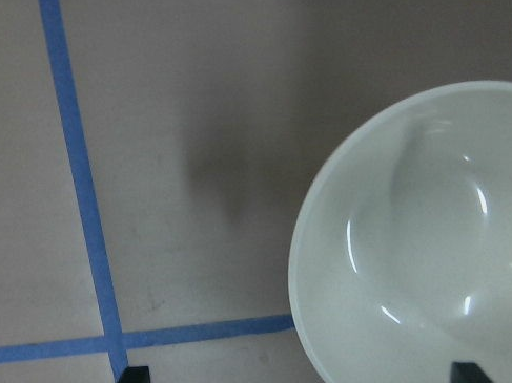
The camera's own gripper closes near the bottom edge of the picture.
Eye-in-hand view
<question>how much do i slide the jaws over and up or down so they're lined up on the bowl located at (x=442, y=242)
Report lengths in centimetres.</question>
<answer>9 centimetres to the right and 2 centimetres up in the gripper frame.</answer>
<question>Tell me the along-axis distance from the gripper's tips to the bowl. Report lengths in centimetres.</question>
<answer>11 centimetres more.</answer>
